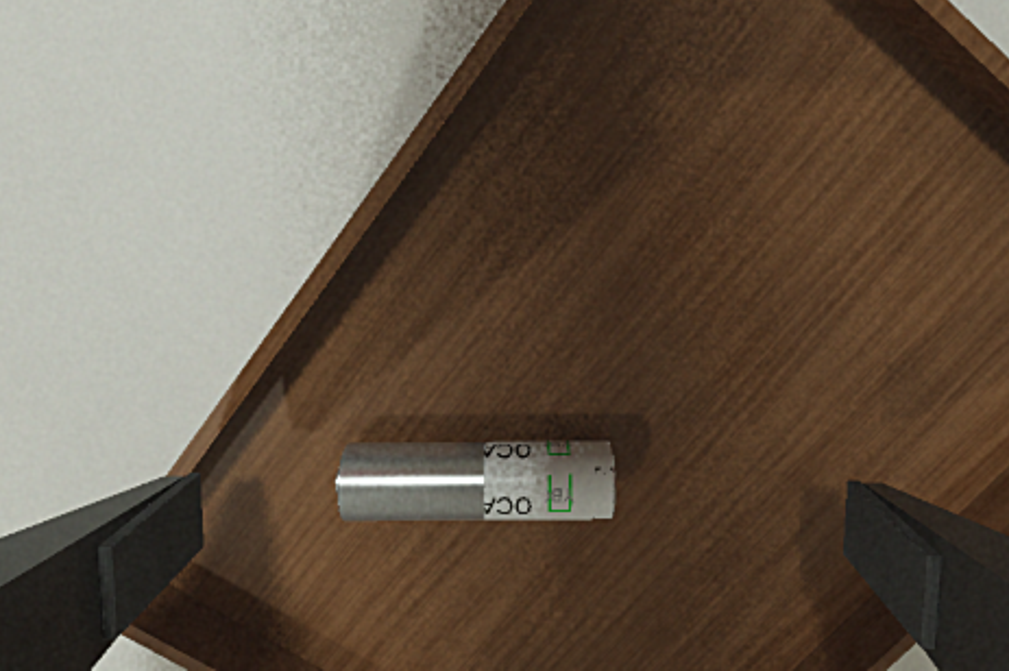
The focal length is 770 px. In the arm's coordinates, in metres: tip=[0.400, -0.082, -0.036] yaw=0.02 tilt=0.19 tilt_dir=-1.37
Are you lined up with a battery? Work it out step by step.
Battery: pixel (476, 480)
Going straight down, the gripper lands at: (522, 475)
Offset right in the picture ≈ -0.008 m
Offset up in the picture ≈ -0.001 m
Picture right, in the arm's axes = (cos(yaw), sin(yaw)) = (cos(0.02), sin(0.02)) = (1.000, 0.020)
Picture up, in the arm's axes = (-sin(yaw), cos(yaw)) = (-0.020, 1.000)
Move = offset right · picture right + offset up · picture up = -0.008 · (1.000, 0.020) + (-0.001) · (-0.020, 1.000) = (-0.008, -0.001) m
New position = tip + move = (0.400, -0.082) + (-0.008, -0.001) = (0.392, -0.083) m
Distance to move = √((-0.008)² + (-0.001)²) = 0.008 m
Lined up (within 0.02 m)? 0.008 < 0.02, so yes
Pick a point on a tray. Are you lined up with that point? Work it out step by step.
Tray: pixel (698, 303)
Going straight down, the gripper lands at: (522, 475)
Offset right in the picture ≈ 0.033 m
Offset up in the picture ≈ 0.028 m
Picture right, in the arm's axes = (cos(yaw), sin(yaw)) = (cos(0.02), sin(0.02)) = (1.000, 0.020)
Picture up, in the arm's axes = (-sin(yaw), cos(yaw)) = (-0.020, 1.000)
Move = offset right · picture right + offset up · picture up = 0.033 · (1.000, 0.020) + 0.028 · (-0.020, 1.000) = (0.032, 0.029) m
New position = tip + move = (0.400, -0.082) + (0.032, 0.029) = (0.432, -0.053) m
Distance to move = √(0.032² + 0.029²) = 0.043 m
Lined up (within 0.02 m)? 0.043 ≥ 0.02, so no
